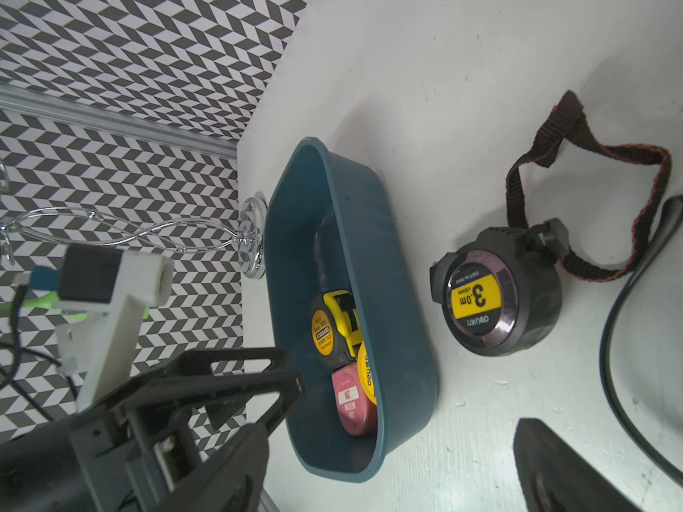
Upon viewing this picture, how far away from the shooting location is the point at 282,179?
29.5cm

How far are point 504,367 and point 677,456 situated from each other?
73 mm

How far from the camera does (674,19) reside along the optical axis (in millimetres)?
109

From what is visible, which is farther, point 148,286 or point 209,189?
point 209,189

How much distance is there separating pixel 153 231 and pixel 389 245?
606 millimetres

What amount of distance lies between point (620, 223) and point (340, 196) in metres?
0.16

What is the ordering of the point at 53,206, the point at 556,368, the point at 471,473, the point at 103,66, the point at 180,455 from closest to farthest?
the point at 180,455, the point at 556,368, the point at 471,473, the point at 103,66, the point at 53,206

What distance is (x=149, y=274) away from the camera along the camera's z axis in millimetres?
188

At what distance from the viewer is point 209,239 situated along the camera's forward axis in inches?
27.64

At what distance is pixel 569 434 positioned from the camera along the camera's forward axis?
134 millimetres

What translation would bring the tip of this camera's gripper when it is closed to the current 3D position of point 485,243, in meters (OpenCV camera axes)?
(0.062, -0.059, 0.041)

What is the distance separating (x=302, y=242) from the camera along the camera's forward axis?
1.135 feet

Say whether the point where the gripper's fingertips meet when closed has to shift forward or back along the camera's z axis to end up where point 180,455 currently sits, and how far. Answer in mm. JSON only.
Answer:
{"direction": "back", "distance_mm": 19}

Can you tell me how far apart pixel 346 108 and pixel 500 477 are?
32.8cm

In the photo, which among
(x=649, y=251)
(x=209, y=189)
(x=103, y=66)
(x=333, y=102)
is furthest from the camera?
(x=209, y=189)

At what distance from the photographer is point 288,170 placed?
0.28 metres

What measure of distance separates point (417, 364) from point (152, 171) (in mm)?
691

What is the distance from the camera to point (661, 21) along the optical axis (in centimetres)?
11.2

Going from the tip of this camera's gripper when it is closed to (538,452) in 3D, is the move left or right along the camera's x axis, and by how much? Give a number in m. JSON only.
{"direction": "right", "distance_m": 0.044}

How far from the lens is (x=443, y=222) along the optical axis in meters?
0.20

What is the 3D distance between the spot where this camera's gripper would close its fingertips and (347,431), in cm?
19.7

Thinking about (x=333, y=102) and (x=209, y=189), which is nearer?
(x=333, y=102)

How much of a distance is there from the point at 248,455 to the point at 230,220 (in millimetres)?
701

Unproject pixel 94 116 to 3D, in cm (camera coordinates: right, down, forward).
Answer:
(-47.5, -25.1, 60.8)

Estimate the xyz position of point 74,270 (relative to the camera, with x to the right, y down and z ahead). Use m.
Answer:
(-0.149, 0.008, 0.175)

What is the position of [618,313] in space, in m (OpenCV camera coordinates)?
(0.126, 0.024, 0.119)

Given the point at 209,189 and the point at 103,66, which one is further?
the point at 209,189
